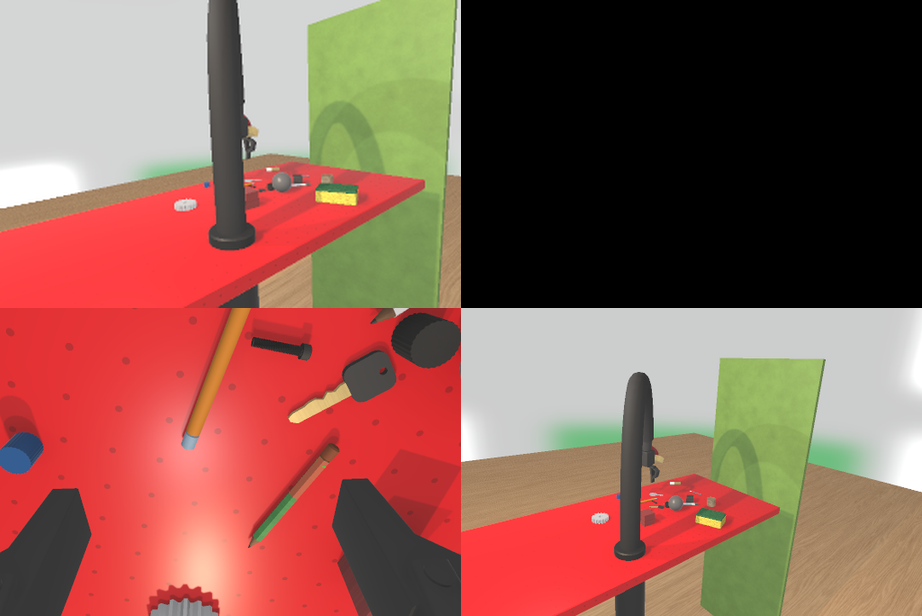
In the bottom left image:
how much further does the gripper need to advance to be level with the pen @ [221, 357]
8.6 centimetres
